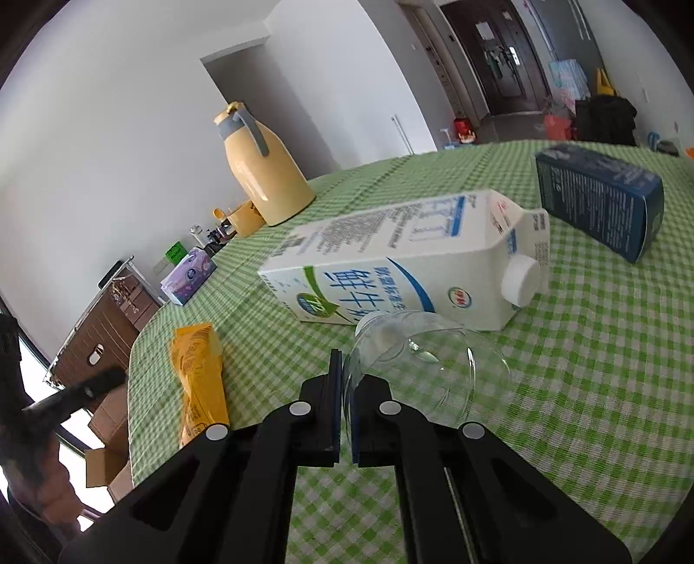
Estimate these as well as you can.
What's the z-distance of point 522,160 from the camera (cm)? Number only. 31.0
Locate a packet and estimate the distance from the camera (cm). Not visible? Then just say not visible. 200,378, 21.9 cm
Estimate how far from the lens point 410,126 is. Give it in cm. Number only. 239.0
